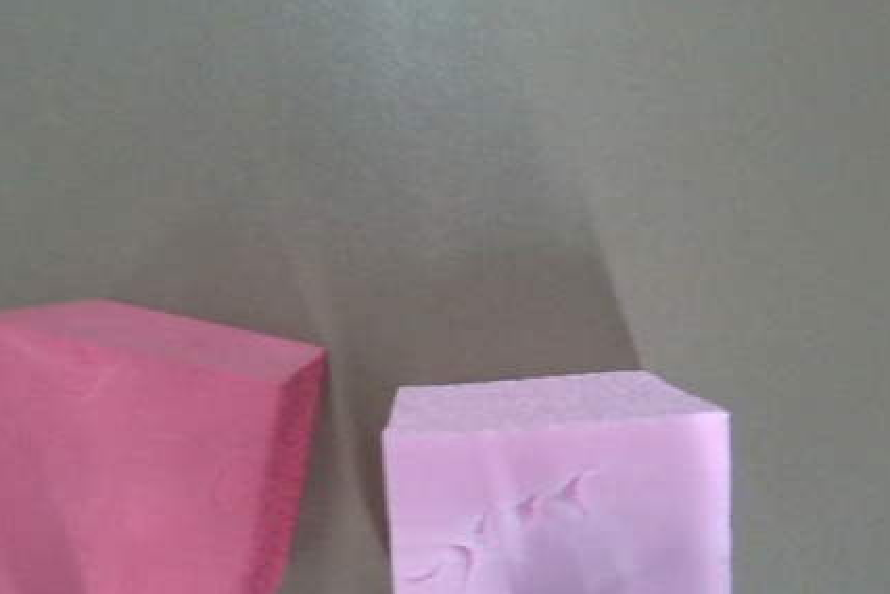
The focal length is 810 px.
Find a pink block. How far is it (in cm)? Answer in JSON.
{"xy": [558, 505], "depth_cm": 14.3}
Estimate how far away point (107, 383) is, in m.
0.14
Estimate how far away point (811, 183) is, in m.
0.19
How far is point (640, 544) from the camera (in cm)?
14.2
